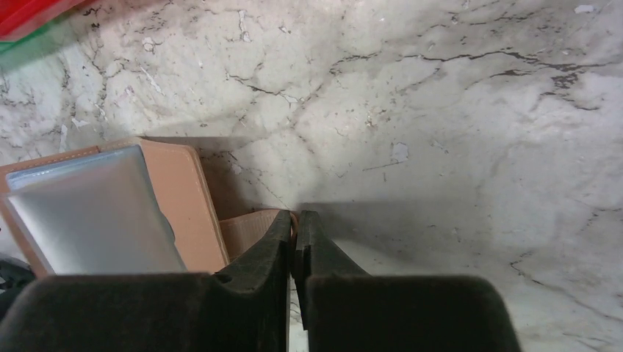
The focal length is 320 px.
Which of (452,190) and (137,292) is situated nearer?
(137,292)

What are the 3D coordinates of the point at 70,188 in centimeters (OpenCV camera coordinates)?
(-13.5, 0.6, 17.4)

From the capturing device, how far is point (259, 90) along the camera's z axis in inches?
5.36

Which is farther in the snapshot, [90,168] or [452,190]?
[90,168]

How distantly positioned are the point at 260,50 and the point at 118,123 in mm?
115

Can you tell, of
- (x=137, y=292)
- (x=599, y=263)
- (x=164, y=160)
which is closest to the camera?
(x=137, y=292)

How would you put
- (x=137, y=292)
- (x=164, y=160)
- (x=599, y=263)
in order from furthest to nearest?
(x=164, y=160), (x=599, y=263), (x=137, y=292)

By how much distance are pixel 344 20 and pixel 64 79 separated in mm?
189

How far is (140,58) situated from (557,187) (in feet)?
0.61

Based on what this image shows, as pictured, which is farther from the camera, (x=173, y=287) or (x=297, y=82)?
(x=297, y=82)

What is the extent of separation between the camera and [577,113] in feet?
0.30

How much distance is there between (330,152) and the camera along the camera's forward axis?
0.13 meters

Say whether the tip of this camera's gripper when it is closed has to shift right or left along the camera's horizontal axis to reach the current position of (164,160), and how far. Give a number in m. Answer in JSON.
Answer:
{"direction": "left", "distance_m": 0.072}

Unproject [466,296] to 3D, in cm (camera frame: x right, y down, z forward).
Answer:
(1.6, 1.2, 3.2)

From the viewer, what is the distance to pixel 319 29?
0.11m

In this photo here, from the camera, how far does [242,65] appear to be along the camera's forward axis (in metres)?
0.14

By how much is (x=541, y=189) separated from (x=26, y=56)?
293 millimetres

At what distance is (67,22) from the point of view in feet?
0.57

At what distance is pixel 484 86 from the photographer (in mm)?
99

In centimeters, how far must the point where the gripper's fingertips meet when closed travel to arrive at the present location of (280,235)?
4.1

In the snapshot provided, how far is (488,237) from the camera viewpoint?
0.386 ft

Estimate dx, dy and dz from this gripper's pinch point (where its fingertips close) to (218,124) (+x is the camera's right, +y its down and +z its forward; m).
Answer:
(-0.040, -0.045, 0.005)

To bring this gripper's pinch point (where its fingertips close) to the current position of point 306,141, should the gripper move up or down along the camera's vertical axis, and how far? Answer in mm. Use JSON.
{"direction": "up", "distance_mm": 34}

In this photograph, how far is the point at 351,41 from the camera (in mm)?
111

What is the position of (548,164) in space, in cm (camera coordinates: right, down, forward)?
(7.4, -0.4, 9.9)

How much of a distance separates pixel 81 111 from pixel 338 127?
0.583 feet
